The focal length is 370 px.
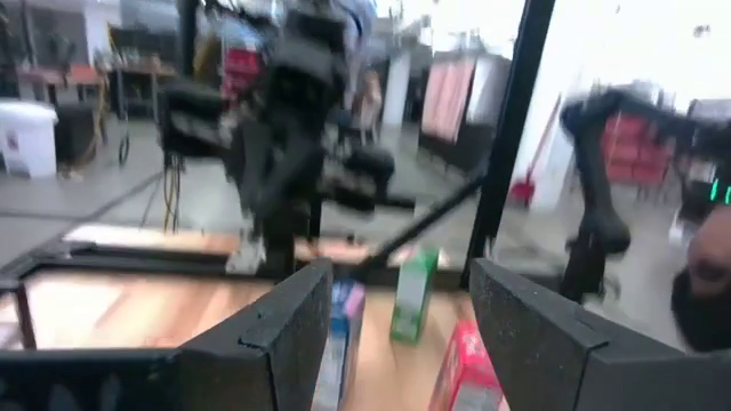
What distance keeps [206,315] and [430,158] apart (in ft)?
14.536

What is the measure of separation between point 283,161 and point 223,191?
3666 mm

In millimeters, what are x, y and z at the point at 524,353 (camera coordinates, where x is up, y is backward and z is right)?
(-30, -76, 32)

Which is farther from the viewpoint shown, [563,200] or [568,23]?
[563,200]

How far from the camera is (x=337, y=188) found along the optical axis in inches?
12.69

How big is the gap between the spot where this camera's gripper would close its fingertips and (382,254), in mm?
551

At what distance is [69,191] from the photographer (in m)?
3.127

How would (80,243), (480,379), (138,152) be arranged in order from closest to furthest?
1. (480,379)
2. (80,243)
3. (138,152)

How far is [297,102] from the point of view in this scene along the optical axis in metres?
0.296

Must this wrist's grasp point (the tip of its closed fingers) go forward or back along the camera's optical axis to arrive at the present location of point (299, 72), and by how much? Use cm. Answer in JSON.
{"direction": "forward", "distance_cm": 16.6}

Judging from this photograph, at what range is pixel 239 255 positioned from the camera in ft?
2.203

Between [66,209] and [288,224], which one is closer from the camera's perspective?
[288,224]

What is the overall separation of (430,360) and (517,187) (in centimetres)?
444.0

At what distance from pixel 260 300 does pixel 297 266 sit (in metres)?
0.629

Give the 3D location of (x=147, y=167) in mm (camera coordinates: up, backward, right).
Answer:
(465, -4072, -2445)

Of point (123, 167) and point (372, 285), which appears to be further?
point (123, 167)

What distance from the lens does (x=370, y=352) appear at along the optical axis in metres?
0.511

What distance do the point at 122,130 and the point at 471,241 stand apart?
562.3 centimetres

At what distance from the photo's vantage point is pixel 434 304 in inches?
25.70

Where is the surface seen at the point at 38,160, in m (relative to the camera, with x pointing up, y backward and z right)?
(0.440, -3.298, -2.976)

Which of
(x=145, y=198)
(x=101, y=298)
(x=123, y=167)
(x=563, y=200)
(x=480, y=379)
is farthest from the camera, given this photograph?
(x=563, y=200)

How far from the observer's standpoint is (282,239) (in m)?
0.629

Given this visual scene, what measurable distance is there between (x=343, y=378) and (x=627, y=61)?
14.414 feet

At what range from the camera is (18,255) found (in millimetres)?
2142

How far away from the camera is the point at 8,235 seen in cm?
231.5

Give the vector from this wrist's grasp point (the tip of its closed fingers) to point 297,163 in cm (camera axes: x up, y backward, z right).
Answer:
(5.3, -16.6, -6.3)

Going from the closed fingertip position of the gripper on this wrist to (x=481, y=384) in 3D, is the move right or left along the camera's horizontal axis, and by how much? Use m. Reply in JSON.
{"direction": "right", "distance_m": 0.088}
